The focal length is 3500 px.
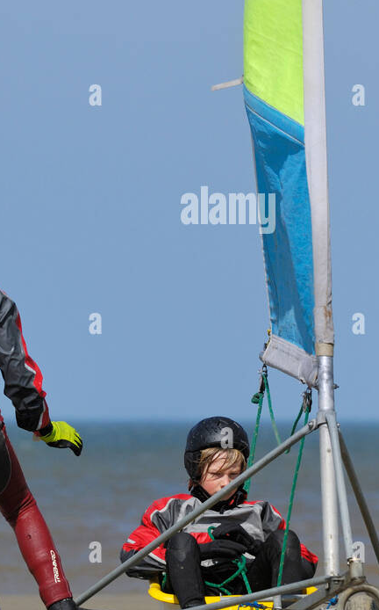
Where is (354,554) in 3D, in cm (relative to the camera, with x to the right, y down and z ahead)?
(56, 84, 1177)

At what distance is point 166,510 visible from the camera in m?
12.7

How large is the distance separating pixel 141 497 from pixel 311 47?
42.7 meters

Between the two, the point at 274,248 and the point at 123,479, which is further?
the point at 123,479

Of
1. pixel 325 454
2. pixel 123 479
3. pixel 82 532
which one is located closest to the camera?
pixel 325 454

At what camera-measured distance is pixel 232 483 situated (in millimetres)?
11932

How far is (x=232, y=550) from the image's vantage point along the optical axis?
12.7 meters

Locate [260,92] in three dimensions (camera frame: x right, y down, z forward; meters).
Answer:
(0.27, -0.81, 13.32)

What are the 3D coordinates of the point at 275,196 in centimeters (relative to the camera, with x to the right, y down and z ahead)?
(32, -41, 1328)

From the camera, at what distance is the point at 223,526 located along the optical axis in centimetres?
1279

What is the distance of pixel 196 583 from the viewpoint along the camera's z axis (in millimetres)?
12173

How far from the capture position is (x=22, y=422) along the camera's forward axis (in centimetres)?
1210

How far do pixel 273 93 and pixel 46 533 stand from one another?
1.99 metres

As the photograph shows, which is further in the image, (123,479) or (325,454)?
(123,479)

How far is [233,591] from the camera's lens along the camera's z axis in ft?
42.0

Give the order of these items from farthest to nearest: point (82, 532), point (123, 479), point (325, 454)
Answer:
point (123, 479), point (82, 532), point (325, 454)

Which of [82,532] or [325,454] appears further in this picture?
[82,532]

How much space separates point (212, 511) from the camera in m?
12.9

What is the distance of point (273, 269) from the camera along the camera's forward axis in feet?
44.5

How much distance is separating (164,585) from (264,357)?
4.21 feet

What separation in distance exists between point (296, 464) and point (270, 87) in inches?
76.3

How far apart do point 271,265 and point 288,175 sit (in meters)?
0.65

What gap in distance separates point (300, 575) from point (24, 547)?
987 mm
